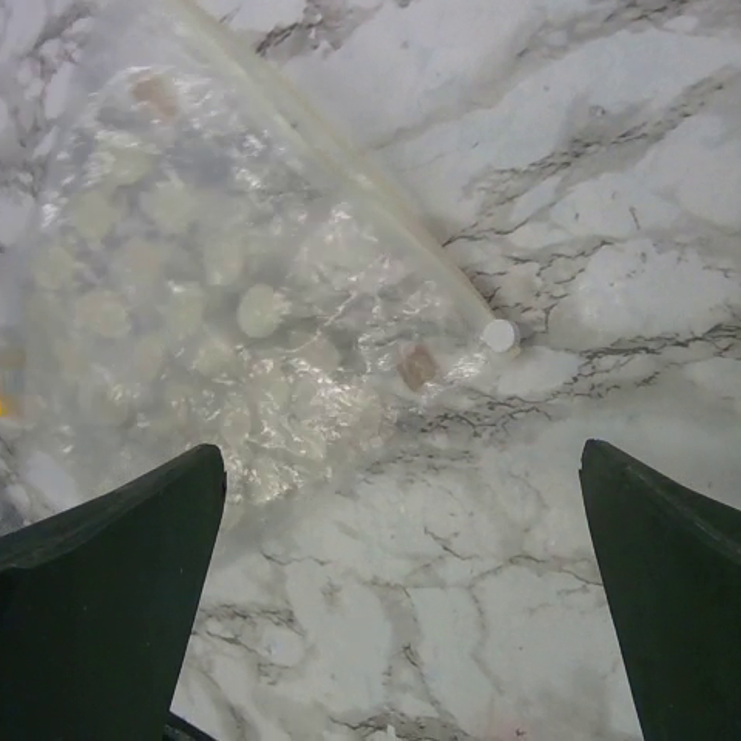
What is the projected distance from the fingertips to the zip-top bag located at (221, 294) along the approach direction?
roughly 21.4 cm
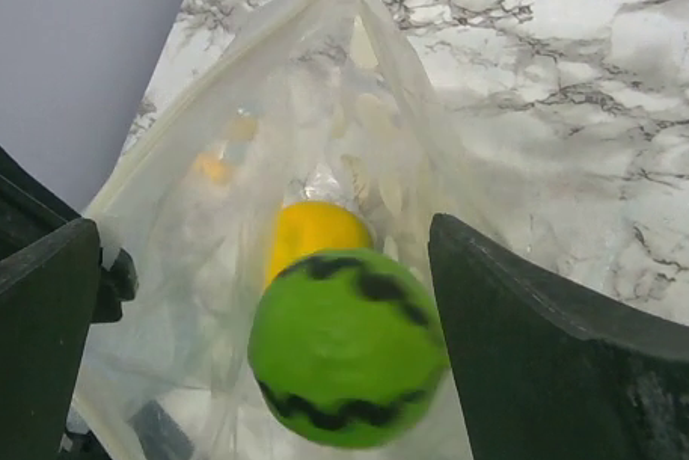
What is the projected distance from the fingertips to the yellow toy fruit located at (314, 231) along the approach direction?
roughly 11.0 cm
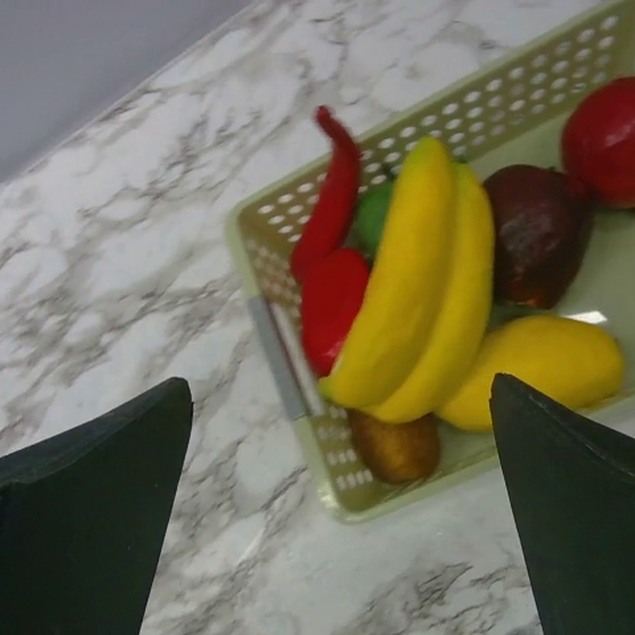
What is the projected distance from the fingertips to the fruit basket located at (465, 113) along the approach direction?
roughly 23.6 cm
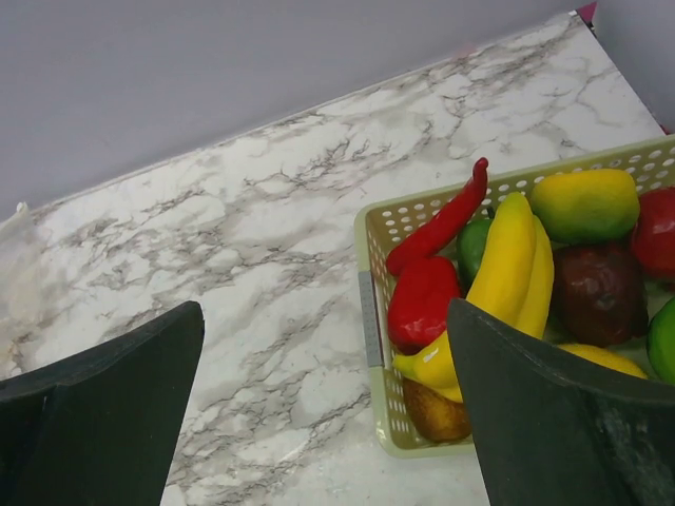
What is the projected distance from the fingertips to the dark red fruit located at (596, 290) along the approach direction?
roughly 9.2 cm
